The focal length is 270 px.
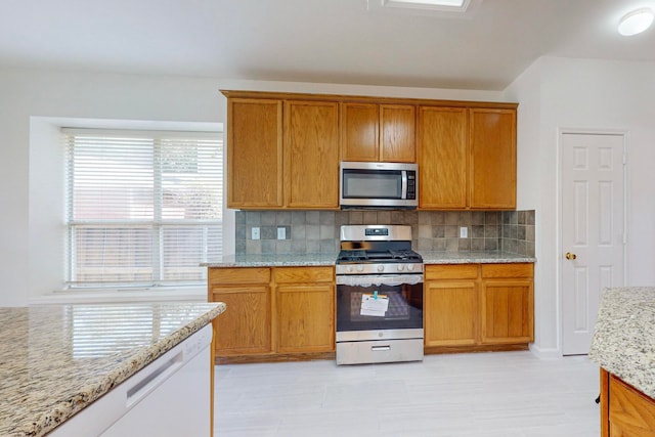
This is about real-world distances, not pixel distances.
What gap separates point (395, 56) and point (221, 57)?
154 centimetres

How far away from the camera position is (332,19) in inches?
78.9

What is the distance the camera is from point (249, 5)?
1886 millimetres

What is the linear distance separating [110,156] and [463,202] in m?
3.69

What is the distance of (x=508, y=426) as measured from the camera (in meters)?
1.64

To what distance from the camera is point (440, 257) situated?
253 centimetres

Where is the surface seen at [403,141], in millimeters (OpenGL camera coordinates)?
(733, 738, -2633)

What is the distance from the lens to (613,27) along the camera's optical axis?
211 centimetres

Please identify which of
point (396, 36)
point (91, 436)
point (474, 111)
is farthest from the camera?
point (474, 111)

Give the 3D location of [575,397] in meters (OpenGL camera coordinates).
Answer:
(1.71, -1.24, -1.89)

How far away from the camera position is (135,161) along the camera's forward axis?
2.95 meters

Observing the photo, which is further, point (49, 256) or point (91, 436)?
point (49, 256)

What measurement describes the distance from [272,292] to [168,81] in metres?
2.31

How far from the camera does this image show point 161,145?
117 inches

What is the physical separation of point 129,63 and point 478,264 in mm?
3666

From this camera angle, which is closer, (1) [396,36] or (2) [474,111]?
(1) [396,36]

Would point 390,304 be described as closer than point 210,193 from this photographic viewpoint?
Yes

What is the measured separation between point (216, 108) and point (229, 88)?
250 millimetres

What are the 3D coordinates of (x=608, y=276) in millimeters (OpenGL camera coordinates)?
(2524, -524, -2459)

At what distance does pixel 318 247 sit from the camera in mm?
2865

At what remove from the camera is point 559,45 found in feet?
7.57

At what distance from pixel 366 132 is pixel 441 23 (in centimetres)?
97

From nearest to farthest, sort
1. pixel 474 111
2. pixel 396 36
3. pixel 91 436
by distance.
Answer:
pixel 91 436, pixel 396 36, pixel 474 111
